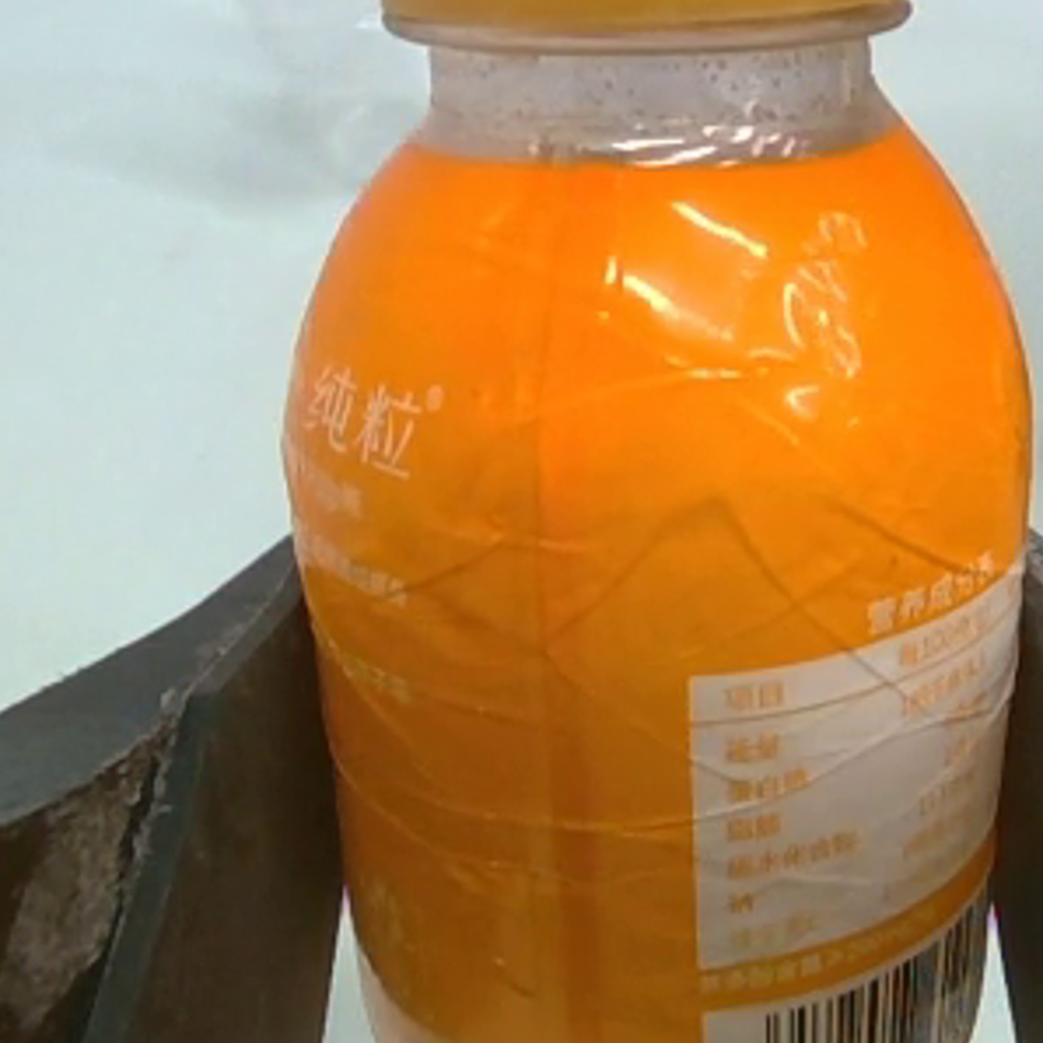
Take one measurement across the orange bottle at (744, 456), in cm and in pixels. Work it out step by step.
Actual size ≈ 5.8 cm
Endpoints: (285, 456), (1030, 456)
Size in the image = 1030 - 285 = 745 px
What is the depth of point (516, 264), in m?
0.093
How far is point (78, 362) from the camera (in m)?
0.615
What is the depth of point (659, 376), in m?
0.090
